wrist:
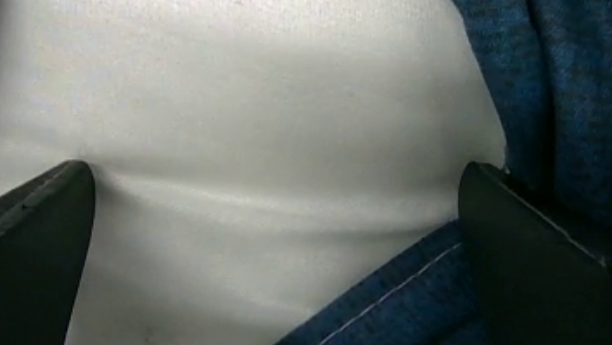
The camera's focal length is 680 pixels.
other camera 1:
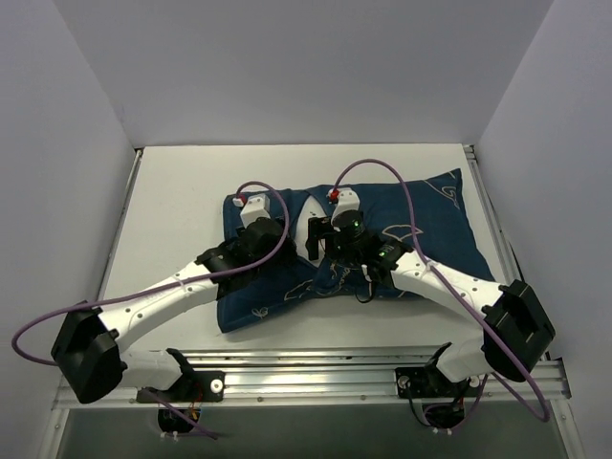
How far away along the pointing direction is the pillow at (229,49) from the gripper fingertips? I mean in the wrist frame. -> Approx. 1.3 centimeters.
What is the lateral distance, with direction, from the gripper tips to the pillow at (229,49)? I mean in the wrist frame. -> 0.7 centimeters to the left.
